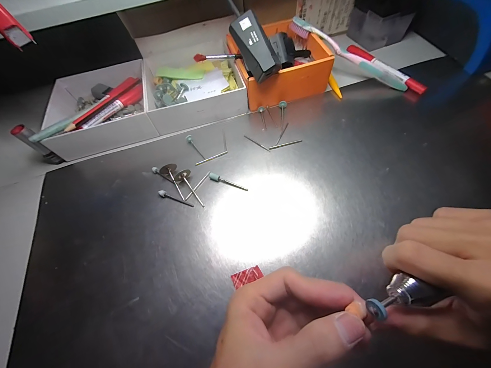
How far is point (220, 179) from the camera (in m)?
0.237
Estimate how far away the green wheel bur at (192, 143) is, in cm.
26.9
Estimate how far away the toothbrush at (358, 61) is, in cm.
29.4
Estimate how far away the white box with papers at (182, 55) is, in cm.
30.2
